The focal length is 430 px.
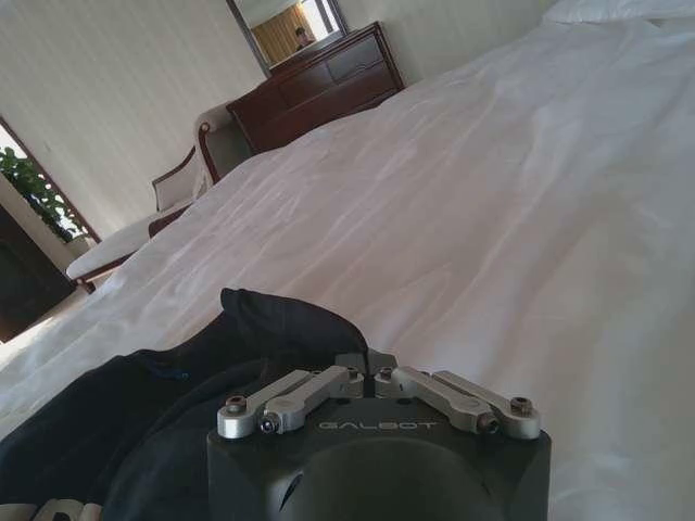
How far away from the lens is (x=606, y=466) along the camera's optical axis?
6.91 inches

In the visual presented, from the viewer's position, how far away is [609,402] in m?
0.196

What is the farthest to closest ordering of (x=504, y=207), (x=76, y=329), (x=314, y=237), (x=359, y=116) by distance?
(x=359, y=116), (x=76, y=329), (x=314, y=237), (x=504, y=207)

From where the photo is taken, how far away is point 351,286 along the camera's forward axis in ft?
1.305

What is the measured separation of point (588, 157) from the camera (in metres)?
0.391

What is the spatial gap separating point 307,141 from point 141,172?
2.959m

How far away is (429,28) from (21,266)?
423.3 centimetres

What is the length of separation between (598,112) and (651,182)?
0.175m

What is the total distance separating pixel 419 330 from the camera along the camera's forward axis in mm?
303

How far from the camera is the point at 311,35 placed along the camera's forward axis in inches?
117.95

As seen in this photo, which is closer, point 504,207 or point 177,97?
point 504,207

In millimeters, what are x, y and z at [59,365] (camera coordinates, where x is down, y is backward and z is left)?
(135, -562, 378)

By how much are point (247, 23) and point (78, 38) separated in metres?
1.346

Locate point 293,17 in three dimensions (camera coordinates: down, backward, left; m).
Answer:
(-1.723, -2.953, 0.343)

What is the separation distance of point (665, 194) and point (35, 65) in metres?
4.324

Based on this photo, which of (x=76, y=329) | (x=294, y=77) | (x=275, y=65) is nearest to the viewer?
(x=76, y=329)

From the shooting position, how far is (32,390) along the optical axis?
53.2cm

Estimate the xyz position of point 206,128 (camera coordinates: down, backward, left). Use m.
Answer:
(-0.870, -2.722, 0.872)

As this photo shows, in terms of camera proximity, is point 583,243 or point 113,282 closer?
point 583,243

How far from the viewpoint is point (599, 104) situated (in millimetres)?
468

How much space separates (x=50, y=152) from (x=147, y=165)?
2.885 feet

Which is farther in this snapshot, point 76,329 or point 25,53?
point 25,53

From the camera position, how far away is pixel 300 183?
31.85 inches
